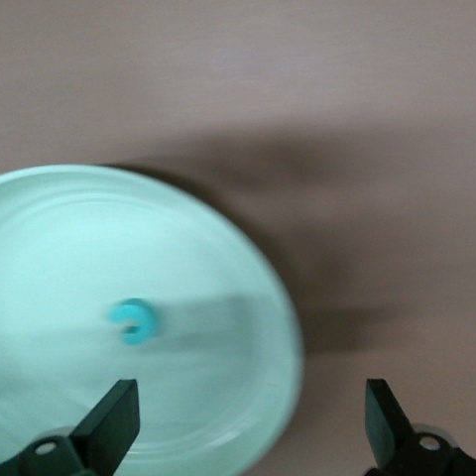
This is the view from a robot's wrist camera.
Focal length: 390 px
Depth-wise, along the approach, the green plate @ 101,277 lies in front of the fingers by 4.0 cm.
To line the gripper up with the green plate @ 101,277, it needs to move 8.2 cm to the left.
